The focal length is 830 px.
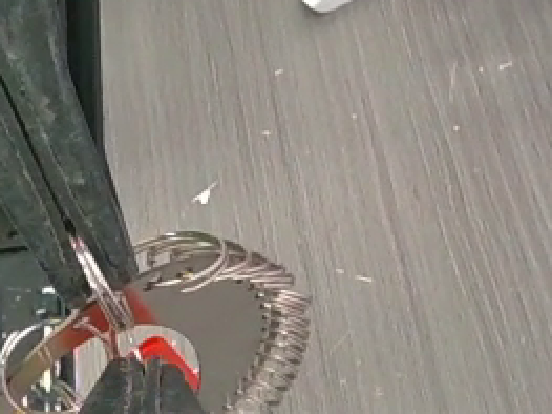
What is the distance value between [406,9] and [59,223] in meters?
0.580

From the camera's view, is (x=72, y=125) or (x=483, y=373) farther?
(x=483, y=373)

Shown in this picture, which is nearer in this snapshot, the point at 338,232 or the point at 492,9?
the point at 338,232

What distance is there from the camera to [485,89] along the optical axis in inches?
25.26

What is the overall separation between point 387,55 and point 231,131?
0.134 m

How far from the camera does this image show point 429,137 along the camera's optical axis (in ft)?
2.042

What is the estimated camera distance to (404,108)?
2.081ft

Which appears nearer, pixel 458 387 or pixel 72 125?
pixel 72 125

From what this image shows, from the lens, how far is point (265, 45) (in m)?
0.666

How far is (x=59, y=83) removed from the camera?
13.2cm

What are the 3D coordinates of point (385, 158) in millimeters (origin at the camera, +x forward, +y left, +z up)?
(614, -76, 33)

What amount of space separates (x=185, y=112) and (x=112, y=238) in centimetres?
50.1

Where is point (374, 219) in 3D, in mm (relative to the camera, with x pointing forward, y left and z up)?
(589, -67, -10)

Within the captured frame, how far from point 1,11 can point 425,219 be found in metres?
0.487

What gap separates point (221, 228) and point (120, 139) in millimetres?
110

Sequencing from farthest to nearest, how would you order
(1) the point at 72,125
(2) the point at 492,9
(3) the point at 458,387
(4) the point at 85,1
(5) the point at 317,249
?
1. (2) the point at 492,9
2. (5) the point at 317,249
3. (3) the point at 458,387
4. (4) the point at 85,1
5. (1) the point at 72,125

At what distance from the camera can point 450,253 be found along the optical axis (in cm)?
57.7

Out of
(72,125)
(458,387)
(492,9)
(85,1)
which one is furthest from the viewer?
(492,9)

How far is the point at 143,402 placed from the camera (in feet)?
0.379

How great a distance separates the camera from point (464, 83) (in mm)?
645

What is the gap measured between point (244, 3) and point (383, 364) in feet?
1.047

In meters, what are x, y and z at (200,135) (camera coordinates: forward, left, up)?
(0.625, 0.058, 0.053)

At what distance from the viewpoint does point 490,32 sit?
0.668 meters
